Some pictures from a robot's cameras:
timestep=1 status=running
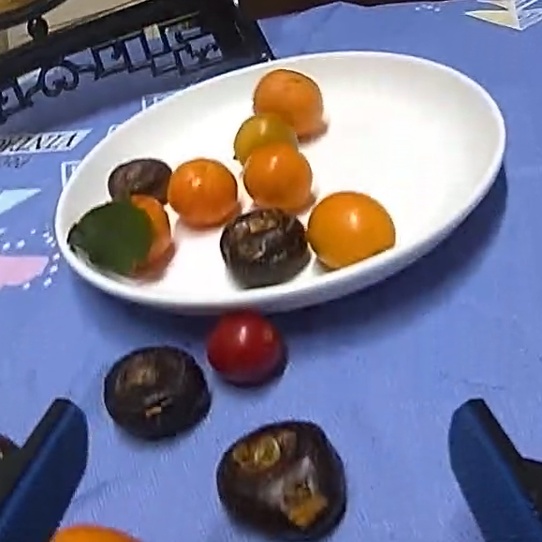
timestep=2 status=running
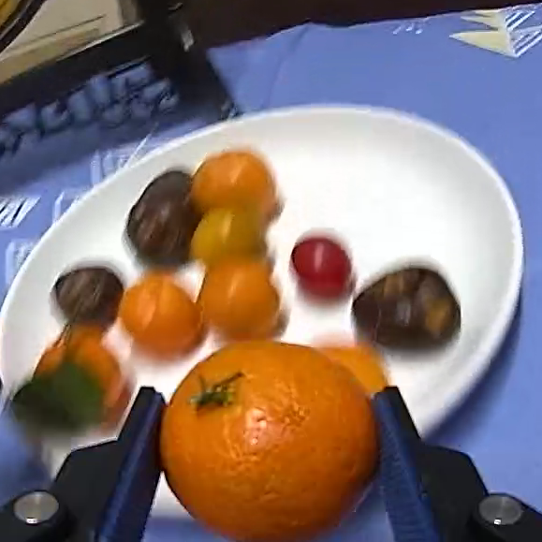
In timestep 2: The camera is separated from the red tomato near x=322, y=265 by 25.1 centimetres.
